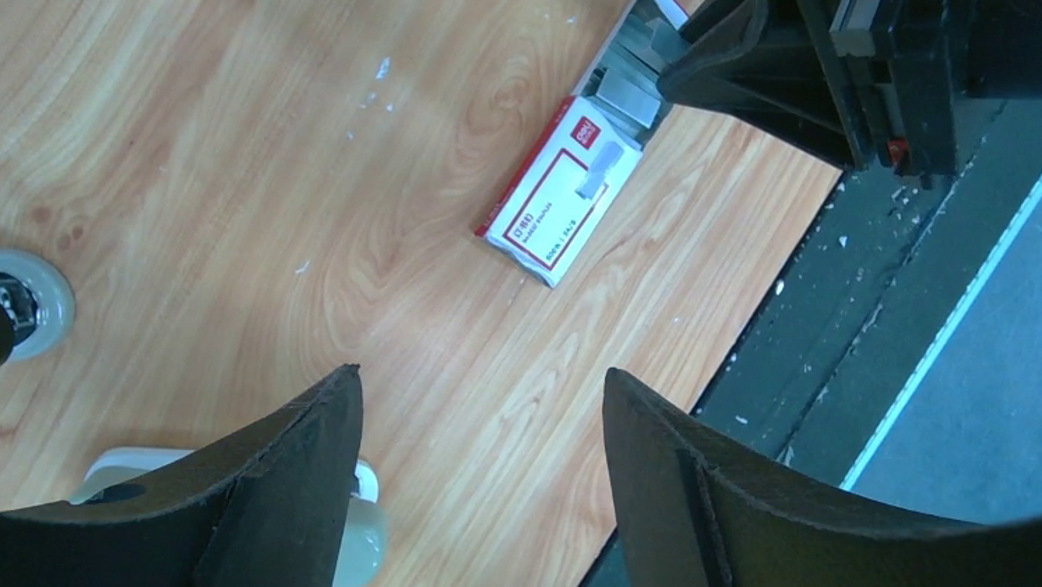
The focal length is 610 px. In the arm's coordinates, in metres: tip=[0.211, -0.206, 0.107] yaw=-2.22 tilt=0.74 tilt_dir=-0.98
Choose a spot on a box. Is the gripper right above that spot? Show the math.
Box: pixel (588, 147)
Going straight down, the gripper lands at: (410, 303)
Offset right in the picture ≈ 0.070 m
Offset up in the picture ≈ 0.063 m
Picture right, in the arm's axes = (cos(yaw), sin(yaw)) = (cos(-2.22), sin(-2.22)) = (-0.605, -0.797)
Picture up, in the arm's axes = (-sin(yaw), cos(yaw)) = (0.797, -0.605)
Move = offset right · picture right + offset up · picture up = 0.070 · (-0.605, -0.797) + 0.063 · (0.797, -0.605) = (0.008, -0.094) m
New position = tip + move = (0.211, -0.206) + (0.008, -0.094) = (0.219, -0.300) m
Length of the move = √(0.008² + (-0.094)²) = 0.094 m
Lined up (within 0.02 m)? 0.094 ≥ 0.02, so no
